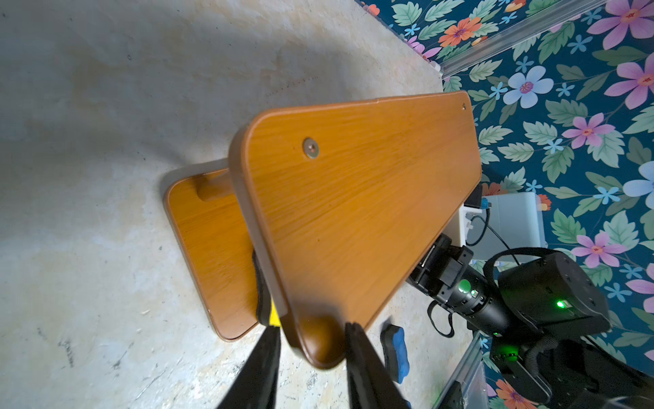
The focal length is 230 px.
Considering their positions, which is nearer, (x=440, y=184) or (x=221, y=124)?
(x=440, y=184)

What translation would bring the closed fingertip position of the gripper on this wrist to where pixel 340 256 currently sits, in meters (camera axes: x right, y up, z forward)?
(0.010, 0.030, 0.005)

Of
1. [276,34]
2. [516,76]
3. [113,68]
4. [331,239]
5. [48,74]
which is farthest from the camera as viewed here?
[516,76]

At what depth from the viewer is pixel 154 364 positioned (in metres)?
0.17

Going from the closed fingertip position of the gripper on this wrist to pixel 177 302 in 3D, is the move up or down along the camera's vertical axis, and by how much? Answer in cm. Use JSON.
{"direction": "down", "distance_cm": 2.1}

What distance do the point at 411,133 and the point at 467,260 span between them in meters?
0.16

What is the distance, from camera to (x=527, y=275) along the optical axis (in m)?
0.23

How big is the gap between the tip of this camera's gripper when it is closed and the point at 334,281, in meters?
0.02

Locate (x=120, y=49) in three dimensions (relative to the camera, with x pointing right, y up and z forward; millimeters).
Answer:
(-147, 110, 171)

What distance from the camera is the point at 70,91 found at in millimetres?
151

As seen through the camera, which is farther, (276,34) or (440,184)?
(276,34)

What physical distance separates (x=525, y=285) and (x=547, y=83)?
58.9cm

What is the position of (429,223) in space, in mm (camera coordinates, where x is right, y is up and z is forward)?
(82, -12, 167)

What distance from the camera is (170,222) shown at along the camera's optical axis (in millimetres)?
180

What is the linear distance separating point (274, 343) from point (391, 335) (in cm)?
32.4

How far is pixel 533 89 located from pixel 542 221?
12.07 inches

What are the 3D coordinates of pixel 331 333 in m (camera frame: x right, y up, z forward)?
(0.006, -0.048, 0.092)

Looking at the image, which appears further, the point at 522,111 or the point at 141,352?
the point at 522,111

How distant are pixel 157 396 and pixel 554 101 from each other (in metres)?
0.86

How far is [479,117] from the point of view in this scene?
64.9cm

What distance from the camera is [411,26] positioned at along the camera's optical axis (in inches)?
20.13

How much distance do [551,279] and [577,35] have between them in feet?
2.06

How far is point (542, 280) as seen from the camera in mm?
219

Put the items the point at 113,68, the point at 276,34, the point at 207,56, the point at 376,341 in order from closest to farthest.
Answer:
the point at 113,68 → the point at 207,56 → the point at 276,34 → the point at 376,341

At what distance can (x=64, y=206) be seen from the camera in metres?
0.14

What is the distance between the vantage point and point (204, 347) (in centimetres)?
19.1

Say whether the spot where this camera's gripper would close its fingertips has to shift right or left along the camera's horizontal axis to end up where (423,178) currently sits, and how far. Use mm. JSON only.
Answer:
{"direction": "right", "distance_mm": 79}
